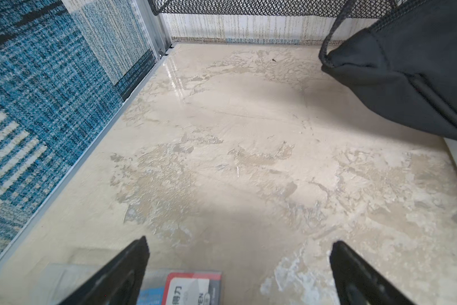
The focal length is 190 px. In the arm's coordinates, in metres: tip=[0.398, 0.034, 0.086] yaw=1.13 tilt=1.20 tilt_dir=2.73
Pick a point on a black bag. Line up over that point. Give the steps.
Black bag: pixel (432, 67)
Spot straight below the gripper: (246, 277)
Gap right in the image: about 0.111 m
Gap up in the image: about 0.074 m
Image right, in the arm's axes = (cos(yaw), sin(yaw)) = (cos(1.13), sin(1.13)) = (0.427, 0.904)
Image up, in the arm's axes = (-sin(yaw), cos(yaw)) = (-0.904, 0.427)
Move = gap right * image right + gap up * image up = 0.111 * (0.427, 0.904) + 0.074 * (-0.904, 0.427) = (-0.019, 0.132) m
New position = tip + move = (0.398, 0.034) + (-0.019, 0.132) = (0.379, 0.166) m
Distance to move = sqrt((-0.019)^2 + 0.132^2) = 0.133 m
Lined up to begin with (within 0.02 m)? 0.133 >= 0.02, so no
